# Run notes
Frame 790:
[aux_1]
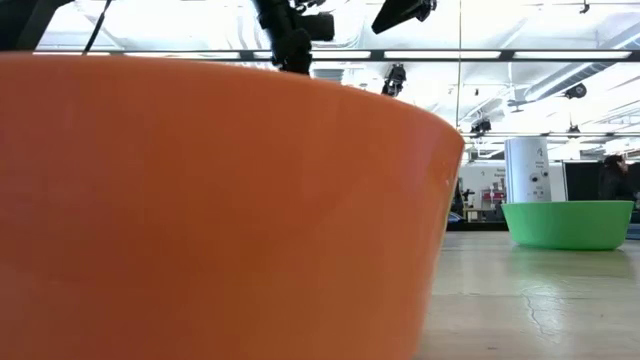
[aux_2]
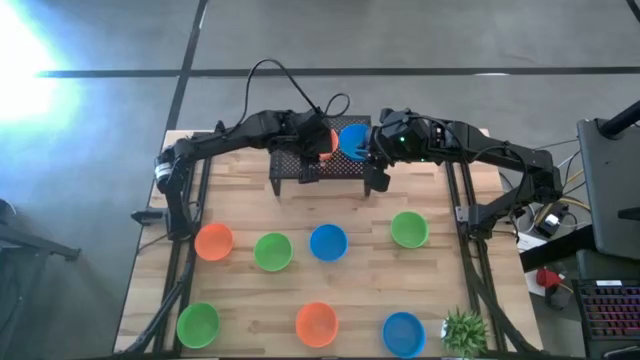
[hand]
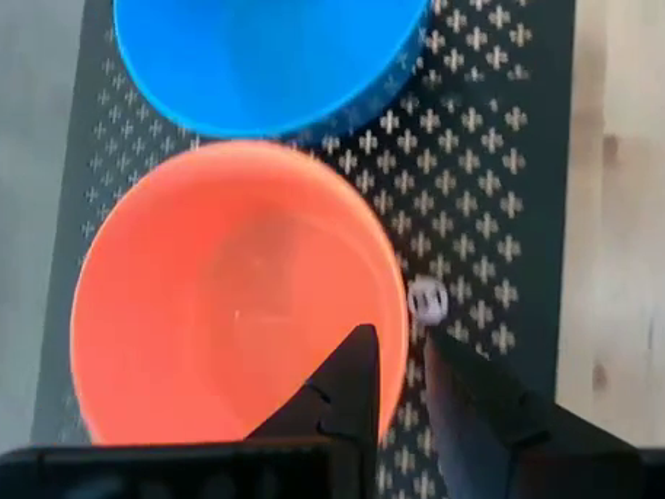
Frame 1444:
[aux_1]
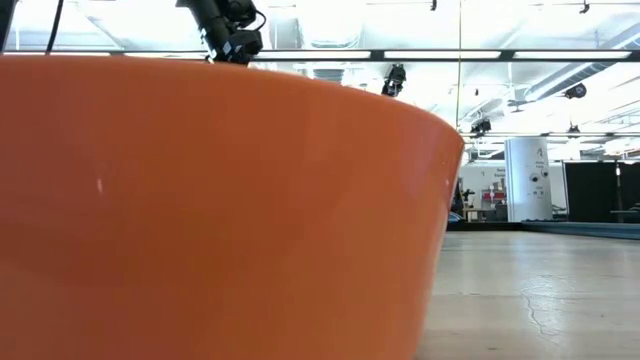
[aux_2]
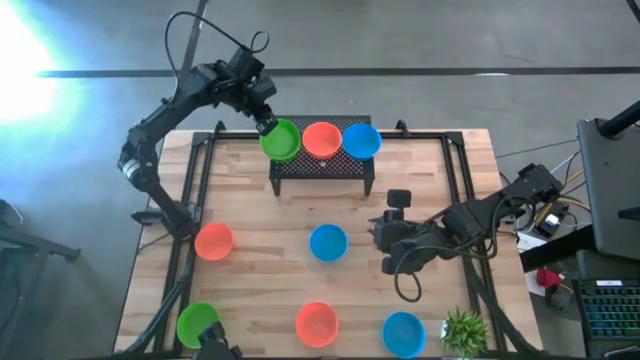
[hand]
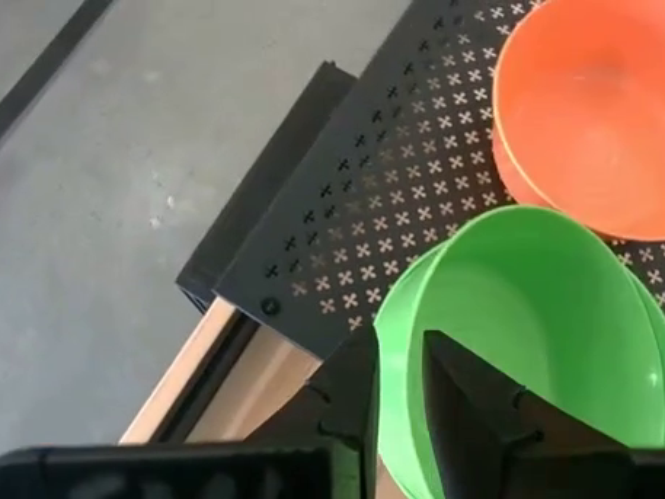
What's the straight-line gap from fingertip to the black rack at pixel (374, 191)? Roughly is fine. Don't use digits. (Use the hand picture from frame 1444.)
six inches
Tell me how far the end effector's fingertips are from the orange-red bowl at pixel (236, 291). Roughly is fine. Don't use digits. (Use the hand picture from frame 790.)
four inches
